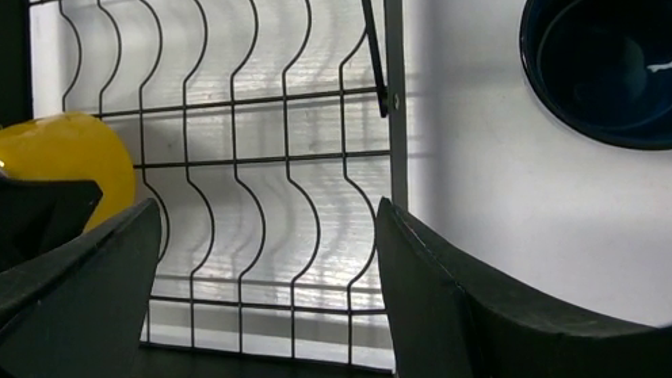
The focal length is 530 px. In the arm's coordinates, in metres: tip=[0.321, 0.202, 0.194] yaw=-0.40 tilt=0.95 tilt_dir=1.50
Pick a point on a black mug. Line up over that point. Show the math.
Black mug: at (615, 12)
Going straight down, the gripper lands at: (399, 182)
Error right in the picture ≈ 0.108 m
Error up in the picture ≈ 0.089 m
Picture right, in the arm's axes = (cos(yaw), sin(yaw)) = (cos(-0.40), sin(-0.40)) = (0.921, -0.389)
Picture up, in the arm's axes = (-sin(yaw), cos(yaw)) = (0.389, 0.921)
Move = error right × picture right + error up × picture up = 0.108 × (0.921, -0.389) + 0.089 × (0.389, 0.921) = (0.134, 0.040) m
New position = tip + move = (0.321, 0.202) + (0.134, 0.040) = (0.455, 0.242) m
Distance to move = √(0.134² + 0.040²) = 0.140 m
Lined up before moving (within 0.02 m)? 0.140 ≥ 0.02, so no
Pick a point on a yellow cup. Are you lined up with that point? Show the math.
Yellow cup: at (71, 145)
Going straight down, the gripper lands at: (399, 182)
Error right in the picture ≈ -0.180 m
Error up in the picture ≈ 0.020 m
Picture right, in the arm's axes = (cos(yaw), sin(yaw)) = (cos(-0.40), sin(-0.40)) = (0.921, -0.389)
Picture up, in the arm's axes = (-sin(yaw), cos(yaw)) = (0.389, 0.921)
Move = error right × picture right + error up × picture up = -0.180 × (0.921, -0.389) + 0.020 × (0.389, 0.921) = (-0.158, 0.088) m
New position = tip + move = (0.321, 0.202) + (-0.158, 0.088) = (0.163, 0.290) m
Distance to move = √((-0.158)² + 0.088²) = 0.181 m
Lined up (within 0.02 m)? 0.181 ≥ 0.02, so no
